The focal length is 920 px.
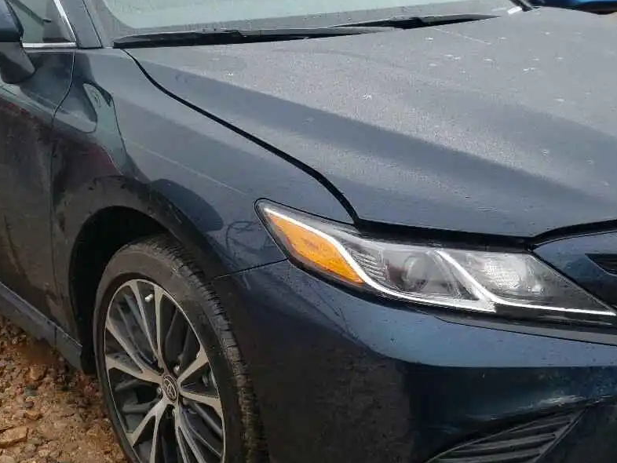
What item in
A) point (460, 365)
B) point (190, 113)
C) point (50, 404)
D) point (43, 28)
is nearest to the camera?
point (460, 365)

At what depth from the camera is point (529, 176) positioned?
1.70 metres

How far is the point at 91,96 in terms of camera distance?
2.21 m

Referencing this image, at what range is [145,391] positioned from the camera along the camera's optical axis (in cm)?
230

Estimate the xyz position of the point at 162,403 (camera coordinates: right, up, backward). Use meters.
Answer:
(-0.34, -0.40, -2.18)

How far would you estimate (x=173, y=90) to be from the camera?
2.07 meters

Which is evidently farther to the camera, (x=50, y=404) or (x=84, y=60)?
(x=50, y=404)

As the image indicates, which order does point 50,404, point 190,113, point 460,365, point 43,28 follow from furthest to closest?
point 50,404
point 43,28
point 190,113
point 460,365

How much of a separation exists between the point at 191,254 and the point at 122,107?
0.42 meters

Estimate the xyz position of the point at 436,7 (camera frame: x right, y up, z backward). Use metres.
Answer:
(0.39, 0.68, -2.78)

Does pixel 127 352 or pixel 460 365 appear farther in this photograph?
pixel 127 352

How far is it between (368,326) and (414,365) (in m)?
0.11

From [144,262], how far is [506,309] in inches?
33.7

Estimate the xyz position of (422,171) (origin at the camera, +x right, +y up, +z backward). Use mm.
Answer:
(216, 113, -1730)

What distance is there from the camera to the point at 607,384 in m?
1.55

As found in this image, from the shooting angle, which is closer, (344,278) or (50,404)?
(344,278)

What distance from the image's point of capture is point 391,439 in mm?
1620

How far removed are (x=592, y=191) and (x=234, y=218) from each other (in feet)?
2.23

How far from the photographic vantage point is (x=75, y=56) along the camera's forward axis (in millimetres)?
2283

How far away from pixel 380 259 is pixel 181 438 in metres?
0.77

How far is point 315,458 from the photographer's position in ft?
5.74

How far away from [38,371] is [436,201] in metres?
1.80

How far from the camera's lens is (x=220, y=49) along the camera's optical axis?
2.27 metres
